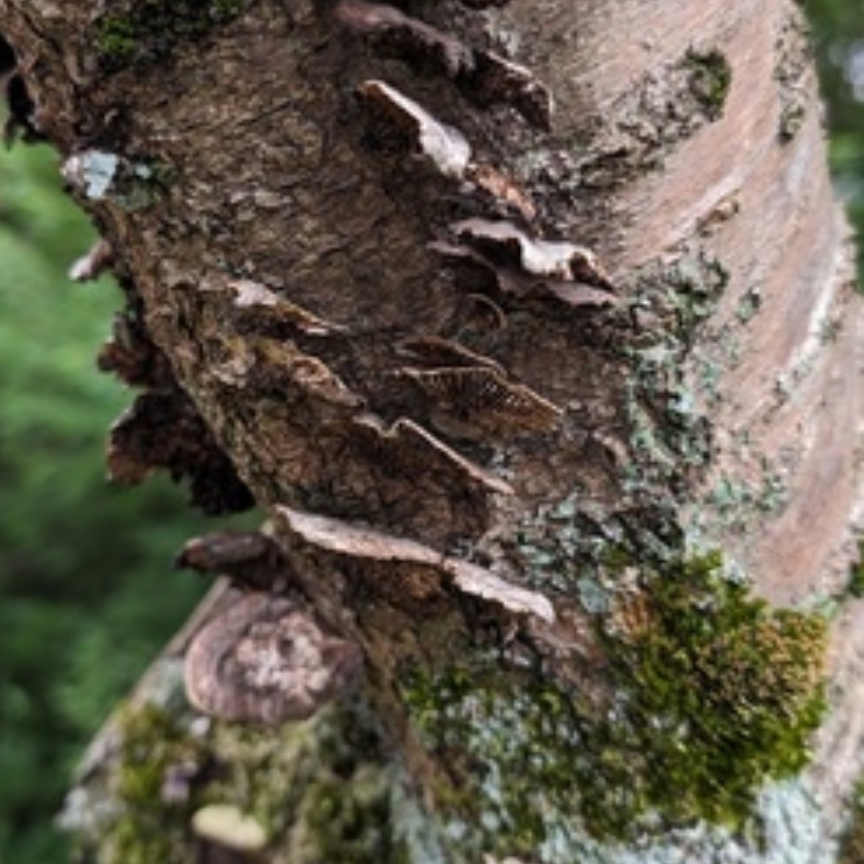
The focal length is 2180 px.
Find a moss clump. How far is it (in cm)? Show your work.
Pixel: (652, 729)
Edges: (435, 785), (823, 655)
Apparent size = sqrt((823 - 435)^2 + (785 - 655)^2) = 409 px
Real size: about 11.1 cm
Distance = focal length * real size / apparent size = 2180 * 11.1 / 409 = 59.2 cm
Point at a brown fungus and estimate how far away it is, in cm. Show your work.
Pixel: (411, 557)
Edges: (278, 515), (550, 610)
Apparent size = sqrt((550 - 278)^2 + (610 - 515)^2) = 288 px
Real size: about 7.4 cm
Distance = focal length * real size / apparent size = 2180 * 7.4 / 288 = 56.0 cm
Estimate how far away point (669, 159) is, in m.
0.551
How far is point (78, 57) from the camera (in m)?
0.519
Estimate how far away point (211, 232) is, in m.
0.540
